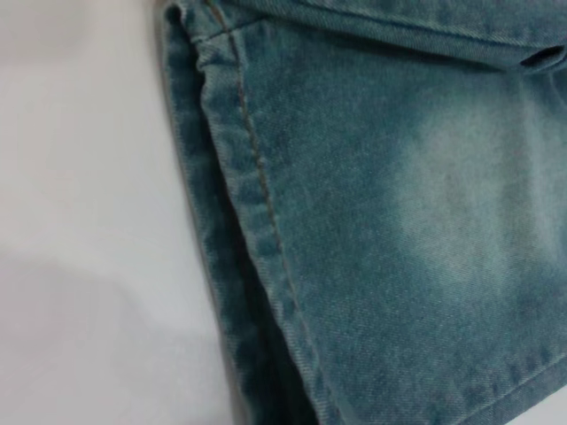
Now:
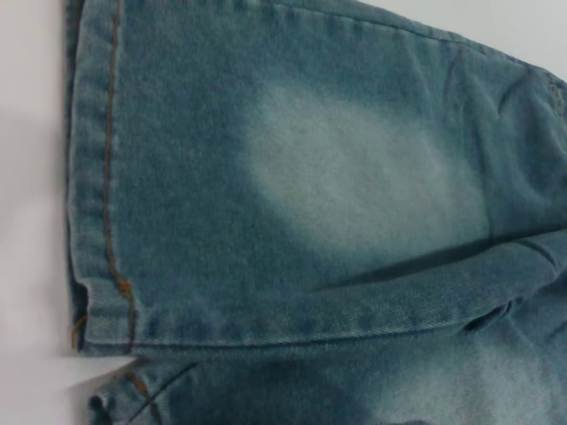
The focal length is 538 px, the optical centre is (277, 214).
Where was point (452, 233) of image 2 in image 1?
out of view
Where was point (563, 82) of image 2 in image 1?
out of view
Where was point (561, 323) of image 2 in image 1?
out of view
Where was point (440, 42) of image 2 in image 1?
out of view
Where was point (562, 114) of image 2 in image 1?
out of view
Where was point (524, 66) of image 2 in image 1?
out of view
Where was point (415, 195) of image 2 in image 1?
out of view
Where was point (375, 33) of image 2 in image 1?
out of view
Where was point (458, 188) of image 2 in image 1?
out of view
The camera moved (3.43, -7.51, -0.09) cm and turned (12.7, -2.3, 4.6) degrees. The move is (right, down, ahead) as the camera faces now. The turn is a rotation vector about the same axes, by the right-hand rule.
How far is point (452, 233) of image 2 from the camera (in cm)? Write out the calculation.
Match in image 1: out of view, so can't triangulate
Depth by eye ≈ 32.3 cm
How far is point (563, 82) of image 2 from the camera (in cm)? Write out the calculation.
Match in image 1: out of view, so can't triangulate
Depth by eye ≈ 46.3 cm
